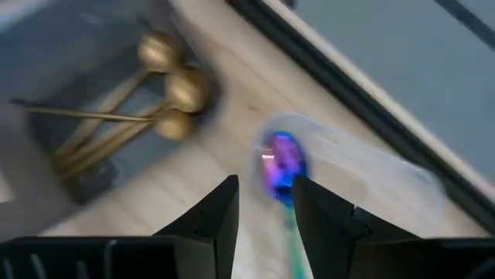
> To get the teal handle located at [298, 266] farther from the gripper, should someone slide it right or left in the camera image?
right
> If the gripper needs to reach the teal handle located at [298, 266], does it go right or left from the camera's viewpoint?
right
